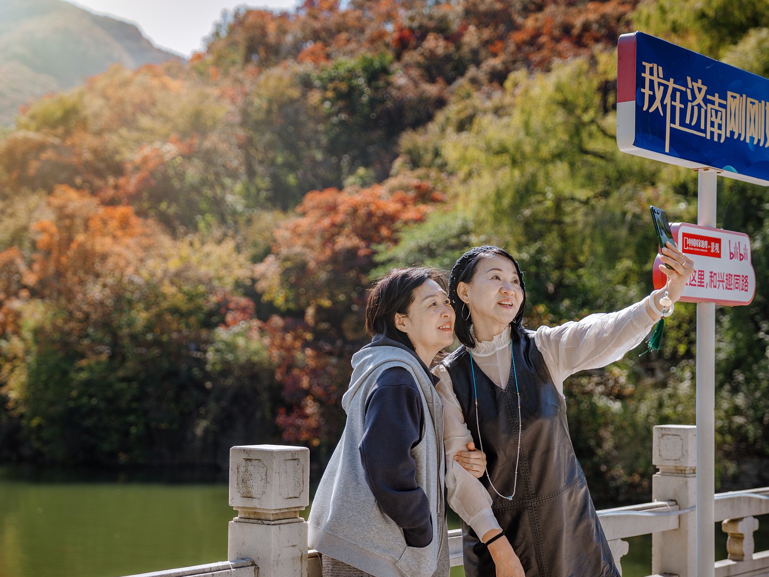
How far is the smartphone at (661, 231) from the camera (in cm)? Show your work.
Opposite edges: (650, 205), (660, 252)
True size across the line of sight ≈ 11.4 cm
Apparent size = √((660 − 650)² + (252 − 205)²) = 48 px
Focal length ≈ 1540 px
Distance from the camera = focal length × true size / apparent size = 1540 × 11.4 / 48 = 365.8 cm
